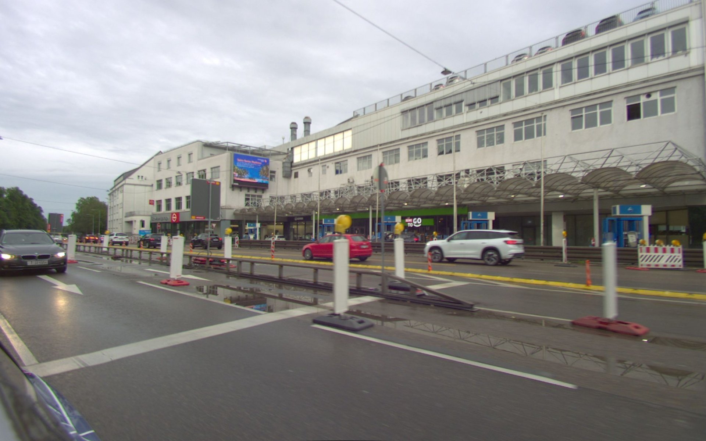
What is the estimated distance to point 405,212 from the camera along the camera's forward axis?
4186 centimetres

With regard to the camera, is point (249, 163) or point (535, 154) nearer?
point (535, 154)

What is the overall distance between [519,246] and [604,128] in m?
19.0

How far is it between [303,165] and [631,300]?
5254 cm

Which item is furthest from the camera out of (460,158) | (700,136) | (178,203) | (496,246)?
(178,203)

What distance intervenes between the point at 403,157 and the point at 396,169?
1586 millimetres

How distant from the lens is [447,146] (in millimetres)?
42028

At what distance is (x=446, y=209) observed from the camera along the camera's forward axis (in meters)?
37.8

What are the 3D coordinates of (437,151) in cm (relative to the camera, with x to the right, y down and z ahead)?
(975, -714, 3979)

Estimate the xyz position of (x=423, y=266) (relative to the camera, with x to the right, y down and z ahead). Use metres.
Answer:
(3.37, 2.06, 16.32)

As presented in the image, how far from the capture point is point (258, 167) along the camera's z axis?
56893 mm

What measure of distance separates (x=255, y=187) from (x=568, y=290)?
51.5 meters

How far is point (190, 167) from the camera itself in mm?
62143

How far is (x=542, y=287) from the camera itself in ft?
34.2

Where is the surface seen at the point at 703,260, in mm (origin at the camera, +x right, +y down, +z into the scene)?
(15676, 1783, 16148)

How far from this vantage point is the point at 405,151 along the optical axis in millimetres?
42750

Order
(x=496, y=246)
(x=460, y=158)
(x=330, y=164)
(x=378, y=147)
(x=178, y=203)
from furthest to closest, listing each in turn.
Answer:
1. (x=178, y=203)
2. (x=330, y=164)
3. (x=378, y=147)
4. (x=460, y=158)
5. (x=496, y=246)

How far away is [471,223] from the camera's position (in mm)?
29265

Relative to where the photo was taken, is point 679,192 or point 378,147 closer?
point 679,192

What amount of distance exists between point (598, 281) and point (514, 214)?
24.7m

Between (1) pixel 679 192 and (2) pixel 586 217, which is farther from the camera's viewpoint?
(2) pixel 586 217

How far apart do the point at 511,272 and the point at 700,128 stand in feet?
69.6

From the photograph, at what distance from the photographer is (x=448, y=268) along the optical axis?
15501mm
